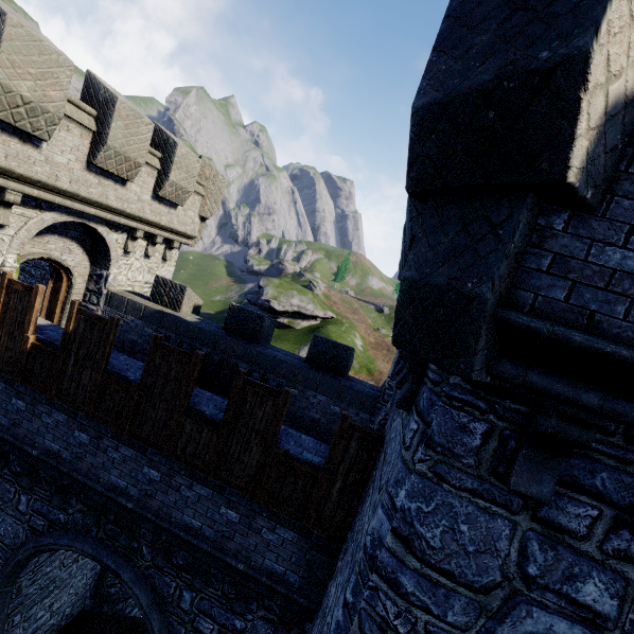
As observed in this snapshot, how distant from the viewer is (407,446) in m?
3.46

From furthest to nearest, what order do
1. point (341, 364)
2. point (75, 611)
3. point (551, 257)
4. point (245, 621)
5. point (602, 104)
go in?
point (75, 611), point (341, 364), point (245, 621), point (551, 257), point (602, 104)

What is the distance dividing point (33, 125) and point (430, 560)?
10496 millimetres

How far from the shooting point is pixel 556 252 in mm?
2393

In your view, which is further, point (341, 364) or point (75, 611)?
point (75, 611)

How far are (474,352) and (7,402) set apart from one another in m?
10.1

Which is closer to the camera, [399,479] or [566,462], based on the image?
[566,462]

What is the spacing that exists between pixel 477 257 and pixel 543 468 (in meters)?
1.82

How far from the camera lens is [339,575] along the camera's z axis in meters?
4.91

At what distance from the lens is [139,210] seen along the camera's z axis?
11219mm

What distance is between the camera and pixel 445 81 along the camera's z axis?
269cm

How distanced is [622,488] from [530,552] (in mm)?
924

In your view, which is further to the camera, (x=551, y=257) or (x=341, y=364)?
(x=341, y=364)

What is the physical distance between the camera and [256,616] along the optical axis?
7.10m

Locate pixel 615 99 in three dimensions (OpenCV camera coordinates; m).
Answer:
(1.79, -1.31, 2.07)

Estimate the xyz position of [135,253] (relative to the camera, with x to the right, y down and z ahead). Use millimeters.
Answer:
(-6592, -2277, 12304)

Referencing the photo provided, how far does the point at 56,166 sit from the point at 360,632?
1093 centimetres

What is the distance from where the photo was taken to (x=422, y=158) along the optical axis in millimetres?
2931

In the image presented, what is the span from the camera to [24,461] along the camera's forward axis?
7888mm

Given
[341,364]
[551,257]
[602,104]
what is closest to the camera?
[602,104]

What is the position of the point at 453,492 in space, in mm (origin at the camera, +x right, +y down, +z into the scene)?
(1230, 1585, 3042)

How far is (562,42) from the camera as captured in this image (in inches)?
77.9

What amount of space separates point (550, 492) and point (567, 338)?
1.32 m
